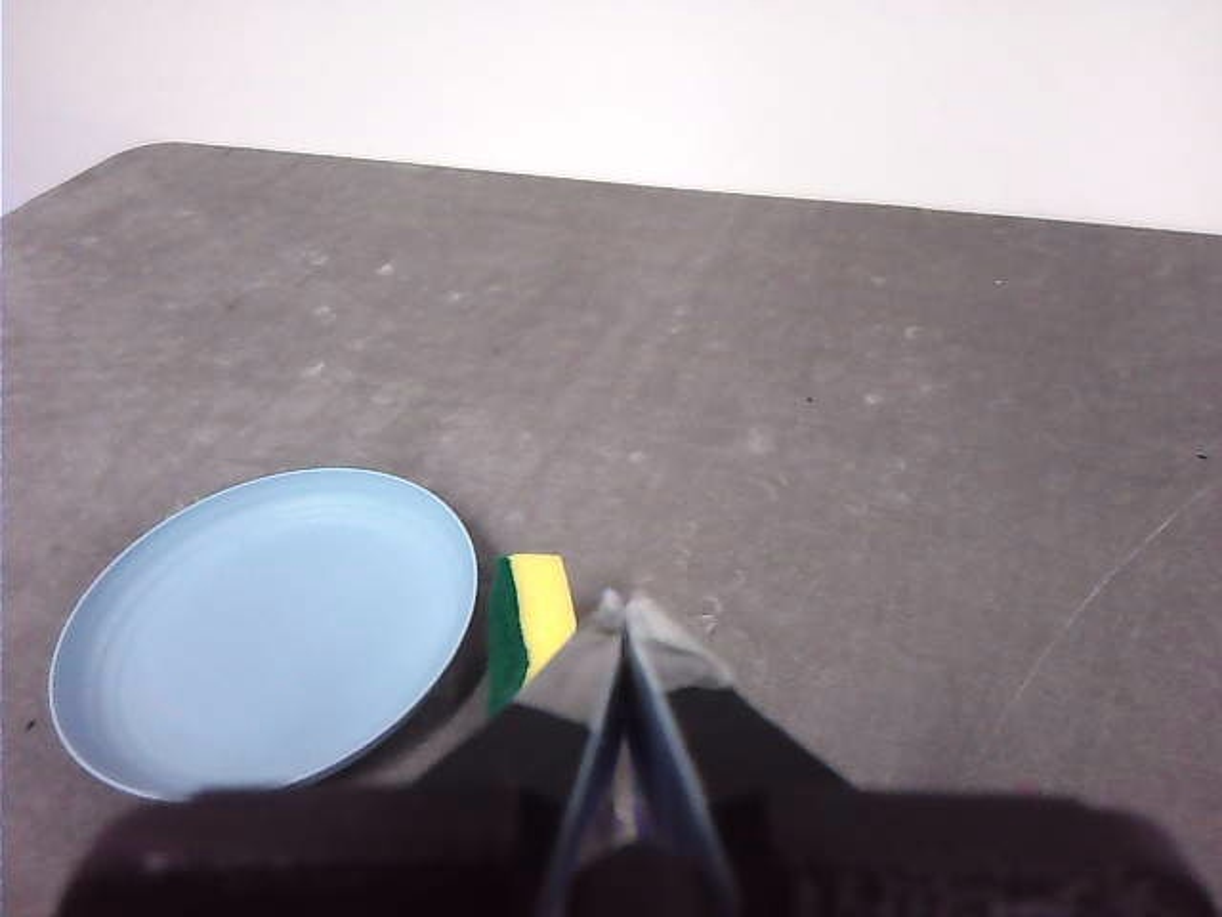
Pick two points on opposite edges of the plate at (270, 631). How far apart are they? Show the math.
Real size: about 20.2 cm
Opposite edges: (54, 658), (473, 605)
Apparent size = sqrt((473 - 54)^2 + (658 - 605)^2) = 422 px
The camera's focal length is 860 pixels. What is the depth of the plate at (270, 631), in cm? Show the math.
Distance from the camera = focal length * real size / apparent size = 860 * 20.2 / 422 = 41.2 cm
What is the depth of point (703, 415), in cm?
55.2
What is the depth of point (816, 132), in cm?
73.9
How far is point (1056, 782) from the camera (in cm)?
35.9
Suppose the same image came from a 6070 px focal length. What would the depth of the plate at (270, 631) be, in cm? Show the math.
Distance from the camera = focal length * real size / apparent size = 6070 * 20.2 / 422 = 290.6 cm
